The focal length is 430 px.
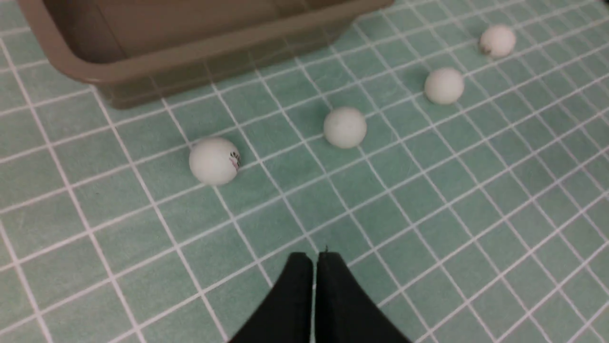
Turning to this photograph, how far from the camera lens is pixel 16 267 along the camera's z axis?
0.287 metres

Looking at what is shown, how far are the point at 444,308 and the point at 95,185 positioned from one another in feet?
0.956

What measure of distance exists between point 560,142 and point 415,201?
0.207 meters

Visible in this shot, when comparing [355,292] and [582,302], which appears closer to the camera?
[355,292]

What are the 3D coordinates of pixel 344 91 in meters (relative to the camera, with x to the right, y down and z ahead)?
(0.038, -0.084, 0.424)

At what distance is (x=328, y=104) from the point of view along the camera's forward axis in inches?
16.23

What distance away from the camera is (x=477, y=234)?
394 mm

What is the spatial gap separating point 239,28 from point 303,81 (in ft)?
0.271

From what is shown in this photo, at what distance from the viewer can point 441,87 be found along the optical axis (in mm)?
436

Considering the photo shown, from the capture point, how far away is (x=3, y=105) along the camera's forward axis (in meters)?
0.330

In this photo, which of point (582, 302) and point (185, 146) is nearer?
point (185, 146)

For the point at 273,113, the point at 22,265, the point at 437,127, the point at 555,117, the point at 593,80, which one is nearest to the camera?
the point at 22,265

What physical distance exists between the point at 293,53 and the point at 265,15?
0.060 metres

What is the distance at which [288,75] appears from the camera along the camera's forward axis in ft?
1.359

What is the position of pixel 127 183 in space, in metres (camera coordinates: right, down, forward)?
(-0.137, 0.005, 0.330)

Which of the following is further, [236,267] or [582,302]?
[582,302]

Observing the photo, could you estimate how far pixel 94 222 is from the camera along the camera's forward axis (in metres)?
0.311

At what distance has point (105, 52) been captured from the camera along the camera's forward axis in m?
0.372

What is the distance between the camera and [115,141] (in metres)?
0.341

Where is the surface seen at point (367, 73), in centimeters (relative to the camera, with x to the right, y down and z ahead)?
(6.3, -10.7, 44.3)

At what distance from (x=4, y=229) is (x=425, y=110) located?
0.375 metres

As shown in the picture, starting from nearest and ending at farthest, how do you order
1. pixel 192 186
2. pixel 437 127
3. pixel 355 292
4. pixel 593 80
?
pixel 355 292, pixel 192 186, pixel 437 127, pixel 593 80

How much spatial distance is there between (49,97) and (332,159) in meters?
0.236
